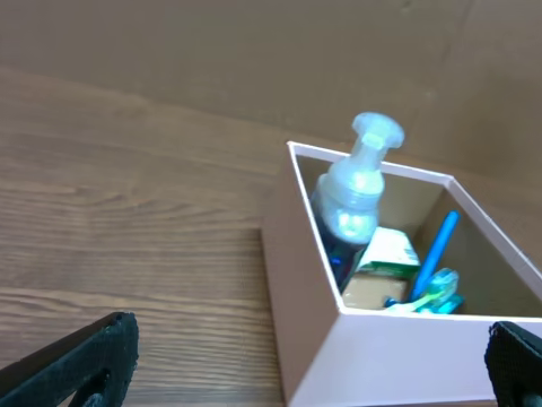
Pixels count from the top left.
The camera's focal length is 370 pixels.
sideways move to the container seen at 400,351: Right: 55 mm.
approach-axis distance from the gripper tips to the container seen at 400,351: 87 mm.
Up or down in image to aim the jaws at the container seen at 400,351: Down.
